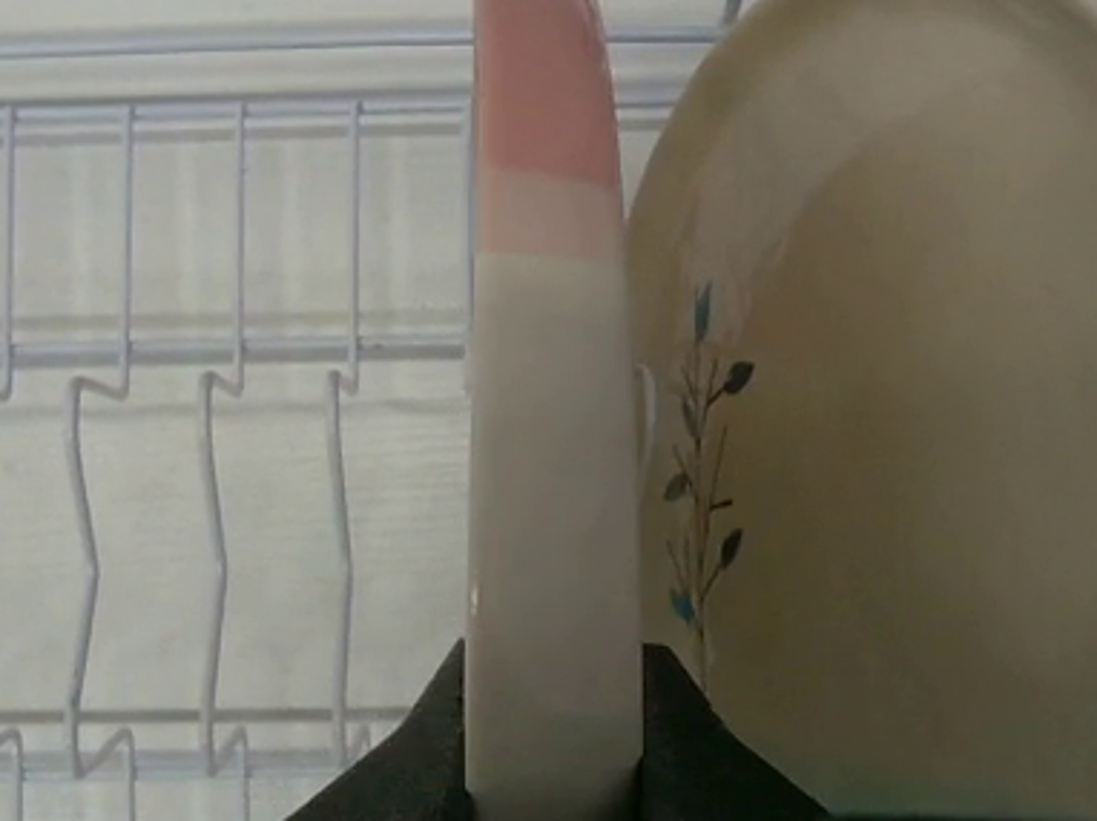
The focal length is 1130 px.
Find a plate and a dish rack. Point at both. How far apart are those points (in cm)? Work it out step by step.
Plate: pixel (555, 432), depth ≈ 10.2 cm
Dish rack: pixel (165, 245), depth ≈ 31.0 cm
Offset across the image ≈ 12.6 cm
Depth offset = 31.0 − 10.2 = 20.8 cm
Straight-line distance = √(offset across the image² + depth offset²) = √(12.6² + 20.8²) = 24.3 cm
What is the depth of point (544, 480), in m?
0.101
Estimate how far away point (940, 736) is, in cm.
16.4
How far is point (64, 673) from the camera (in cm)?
31.0
